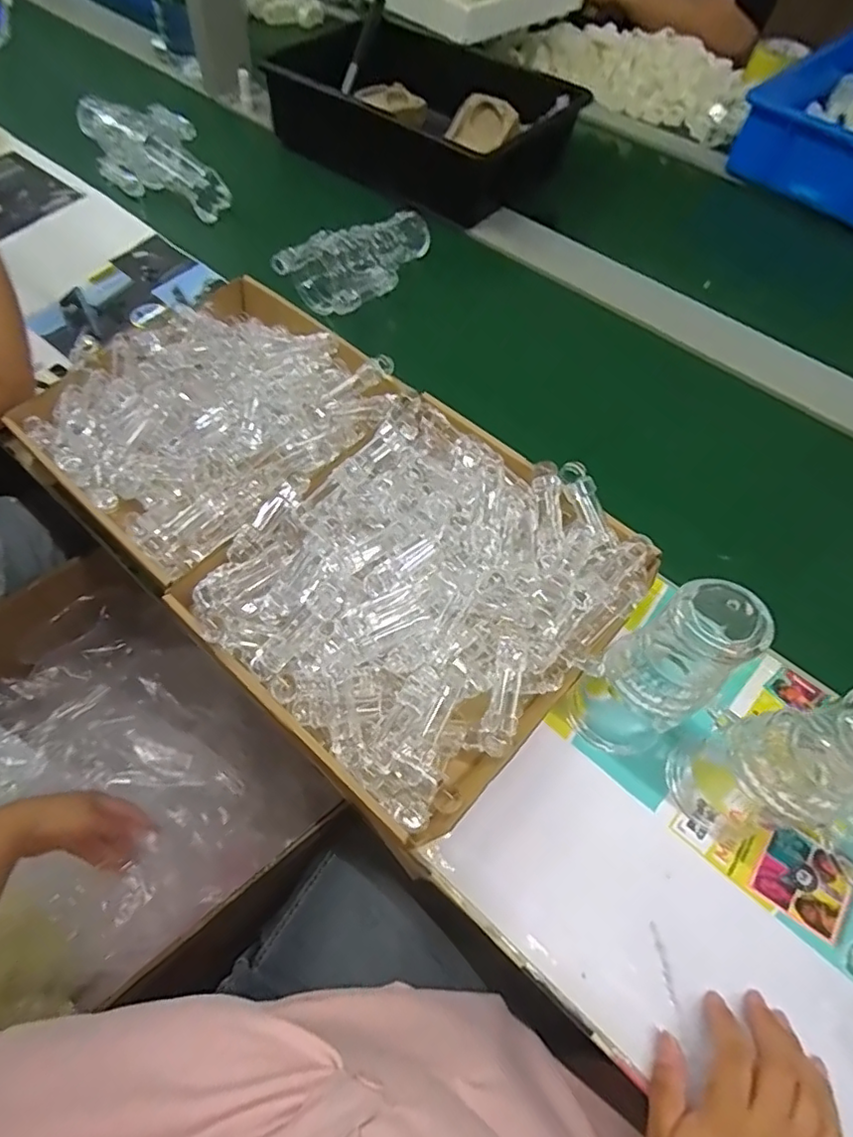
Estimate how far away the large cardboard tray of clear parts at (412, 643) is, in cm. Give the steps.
Endpoints: (305, 743), (582, 470)
True size ≈ 32.0 cm
Size in the image = √((582 - 305)² + (743 - 470)²) = 389 px
Focal length ≈ 580 px
Distance = focal length × true size / size in the image = 580 × 32.0 / 389 = 47.7 cm
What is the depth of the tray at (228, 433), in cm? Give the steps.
Endpoints: (85, 511), (317, 321)
True size ≈ 29.2 cm
Size in the image = √((317 - 85)² + (511 - 321)²) = 300 px
Distance = focal length × true size / size in the image = 580 × 29.2 / 300 = 56.5 cm
